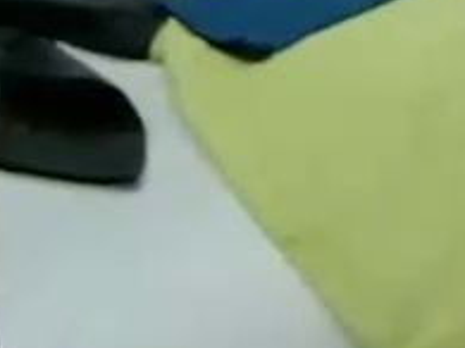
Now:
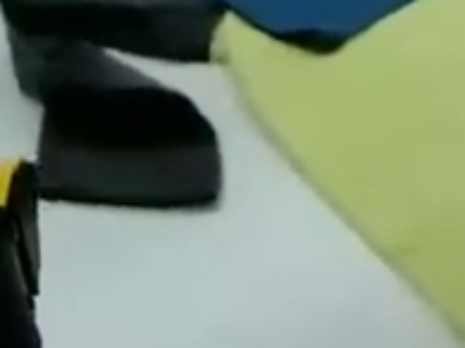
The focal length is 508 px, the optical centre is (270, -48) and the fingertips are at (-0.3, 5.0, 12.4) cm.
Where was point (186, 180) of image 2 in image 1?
[115, 162]
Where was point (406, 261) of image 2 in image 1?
[302, 257]
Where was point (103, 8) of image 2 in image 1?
[59, 7]
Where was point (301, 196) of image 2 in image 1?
[216, 190]
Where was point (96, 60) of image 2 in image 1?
[49, 54]
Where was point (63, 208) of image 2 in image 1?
[8, 178]
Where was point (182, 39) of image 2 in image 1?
[126, 39]
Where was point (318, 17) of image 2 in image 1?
[253, 29]
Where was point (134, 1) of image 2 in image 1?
[88, 3]
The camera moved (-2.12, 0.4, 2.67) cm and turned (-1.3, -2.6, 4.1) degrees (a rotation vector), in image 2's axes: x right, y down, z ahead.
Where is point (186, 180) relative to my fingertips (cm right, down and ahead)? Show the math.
In image 1: (115, 162)
Lens distortion: too large to triangulate
Depth by eye: about 20.2 cm
Right of the camera: about -3.6 cm
Down from the camera: about 9.9 cm
Offset = (right, down, depth) - fingertips = (-3.6, 9.9, 20.2) - (-0.3, 5.0, 12.4) = (-3.3, 4.9, 7.8) cm
Between the fingers? no
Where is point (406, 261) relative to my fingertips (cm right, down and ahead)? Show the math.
In image 1: (302, 257)
Lens distortion: too large to triangulate
Depth by eye: about 16.6 cm
Right of the camera: about 5.3 cm
Down from the camera: about 12.0 cm
Offset = (right, down, depth) - fingertips = (5.3, 12.0, 16.6) - (-0.3, 5.0, 12.4) = (5.6, 7.0, 4.2) cm
Between the fingers? no
